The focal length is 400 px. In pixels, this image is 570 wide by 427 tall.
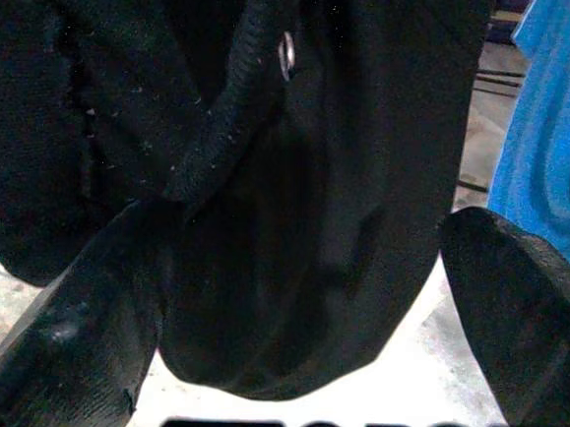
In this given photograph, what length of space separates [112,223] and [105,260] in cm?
1.6

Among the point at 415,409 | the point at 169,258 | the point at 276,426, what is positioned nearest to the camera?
the point at 276,426

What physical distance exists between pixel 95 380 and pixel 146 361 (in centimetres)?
2.0

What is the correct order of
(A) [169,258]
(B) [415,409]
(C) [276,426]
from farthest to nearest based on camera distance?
1. (B) [415,409]
2. (A) [169,258]
3. (C) [276,426]

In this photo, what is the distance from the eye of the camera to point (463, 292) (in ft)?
0.307

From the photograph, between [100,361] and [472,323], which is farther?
[472,323]

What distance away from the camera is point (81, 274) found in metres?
0.065

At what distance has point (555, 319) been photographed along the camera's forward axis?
0.064 meters

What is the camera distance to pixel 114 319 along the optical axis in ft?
0.205

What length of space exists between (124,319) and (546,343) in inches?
2.74

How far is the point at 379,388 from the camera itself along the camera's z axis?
0.786m

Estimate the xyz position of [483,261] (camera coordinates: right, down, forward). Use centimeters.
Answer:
(4.2, 1.0, 8.4)

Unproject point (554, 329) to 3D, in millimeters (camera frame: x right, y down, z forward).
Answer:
(43, 19, 64)

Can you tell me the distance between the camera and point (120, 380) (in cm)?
6.8

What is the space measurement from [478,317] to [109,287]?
0.242ft

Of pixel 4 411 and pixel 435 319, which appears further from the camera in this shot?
pixel 435 319

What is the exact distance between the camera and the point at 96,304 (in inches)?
2.39

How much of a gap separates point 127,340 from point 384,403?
80.8 cm

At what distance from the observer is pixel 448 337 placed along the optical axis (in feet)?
2.792

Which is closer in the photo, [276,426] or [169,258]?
[276,426]

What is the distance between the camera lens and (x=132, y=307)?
68 millimetres

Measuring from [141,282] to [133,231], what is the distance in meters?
0.013

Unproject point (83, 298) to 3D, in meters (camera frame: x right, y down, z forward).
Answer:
(-0.031, 0.013, 0.061)
